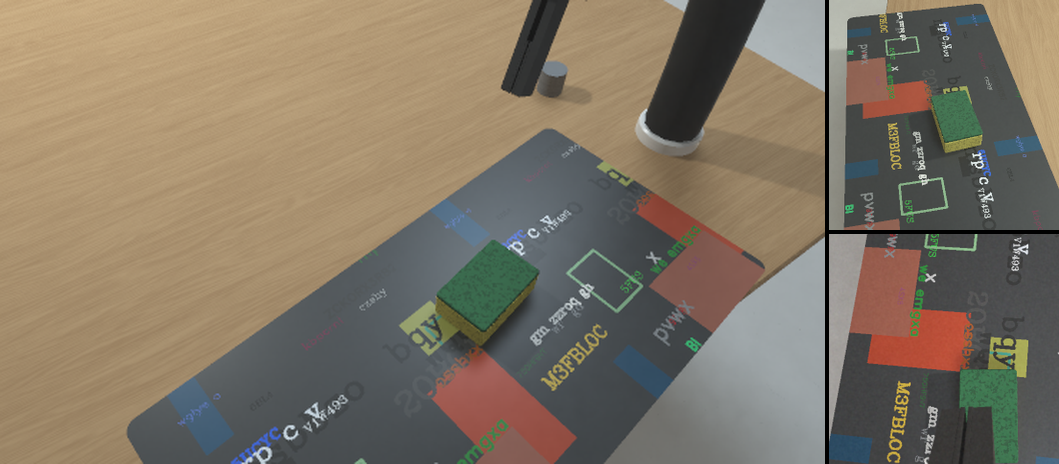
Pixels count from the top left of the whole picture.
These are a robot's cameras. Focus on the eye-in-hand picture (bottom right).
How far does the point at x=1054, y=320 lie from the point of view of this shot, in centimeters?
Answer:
39.4 cm, roughly.
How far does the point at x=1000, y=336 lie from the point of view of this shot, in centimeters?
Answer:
40.5 cm, roughly.
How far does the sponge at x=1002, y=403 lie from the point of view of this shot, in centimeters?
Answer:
35.7 cm, roughly.
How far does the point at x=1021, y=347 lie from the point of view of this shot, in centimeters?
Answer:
39.8 cm, roughly.
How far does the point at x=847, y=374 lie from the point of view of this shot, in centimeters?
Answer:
43.8 cm, roughly.
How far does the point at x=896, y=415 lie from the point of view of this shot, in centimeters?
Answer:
41.7 cm, roughly.
